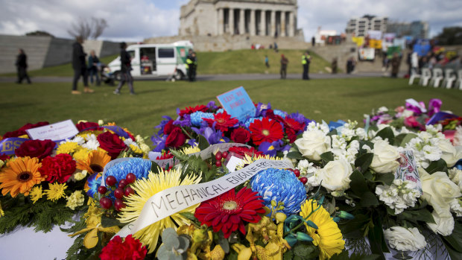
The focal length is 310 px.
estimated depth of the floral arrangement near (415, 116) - 113.0 centimetres.
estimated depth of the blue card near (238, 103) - 87.0 centimetres.
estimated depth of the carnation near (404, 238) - 50.1 centimetres.
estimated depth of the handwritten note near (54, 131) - 83.3 centimetres.
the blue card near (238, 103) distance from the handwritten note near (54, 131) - 50.0 centimetres.
